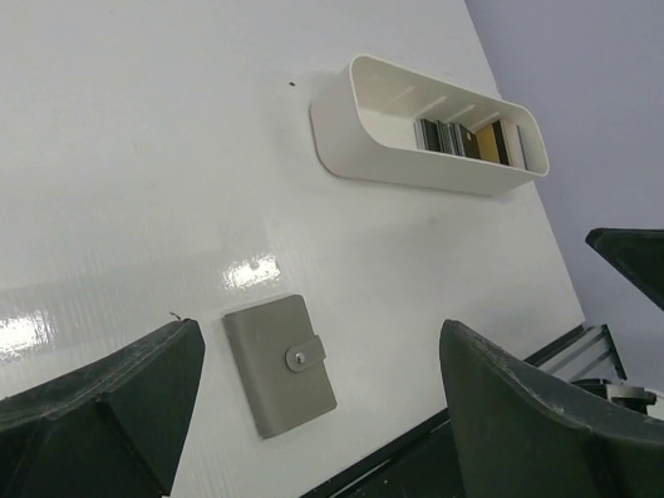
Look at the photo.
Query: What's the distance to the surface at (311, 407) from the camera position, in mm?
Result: About 406 millimetres.
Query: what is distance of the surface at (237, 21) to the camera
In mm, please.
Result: It's 512 millimetres away.
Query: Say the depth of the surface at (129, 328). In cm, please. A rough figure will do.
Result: Estimated at 36 centimetres.
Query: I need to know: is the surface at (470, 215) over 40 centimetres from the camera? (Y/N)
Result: Y
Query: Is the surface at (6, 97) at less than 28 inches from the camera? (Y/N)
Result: Y
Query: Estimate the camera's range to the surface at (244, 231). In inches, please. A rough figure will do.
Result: Around 17 inches.
